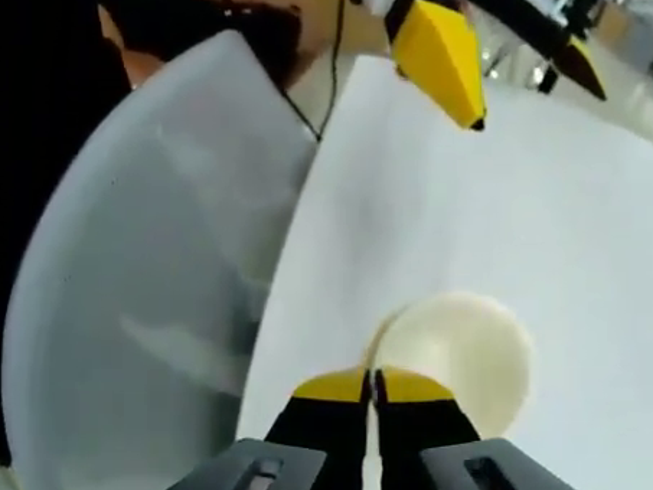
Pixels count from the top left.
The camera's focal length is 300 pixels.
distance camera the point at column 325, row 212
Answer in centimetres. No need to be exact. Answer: Looks like 30cm.
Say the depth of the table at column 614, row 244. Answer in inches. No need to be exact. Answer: The camera is 10in from the table at column 614, row 244.
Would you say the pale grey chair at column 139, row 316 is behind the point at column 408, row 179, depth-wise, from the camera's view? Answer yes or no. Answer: No.
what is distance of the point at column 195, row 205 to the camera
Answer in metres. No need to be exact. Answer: 0.24m.
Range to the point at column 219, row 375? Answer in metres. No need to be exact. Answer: 0.27m from the camera.
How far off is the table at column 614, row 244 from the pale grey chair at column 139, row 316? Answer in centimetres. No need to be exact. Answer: I'd say 51cm.
